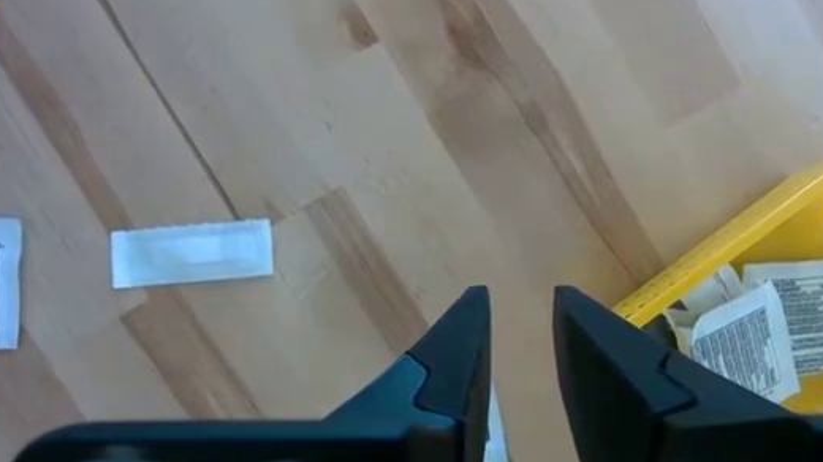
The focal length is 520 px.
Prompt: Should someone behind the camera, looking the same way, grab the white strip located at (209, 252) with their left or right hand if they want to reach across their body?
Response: Right.

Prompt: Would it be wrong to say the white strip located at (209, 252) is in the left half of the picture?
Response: No.

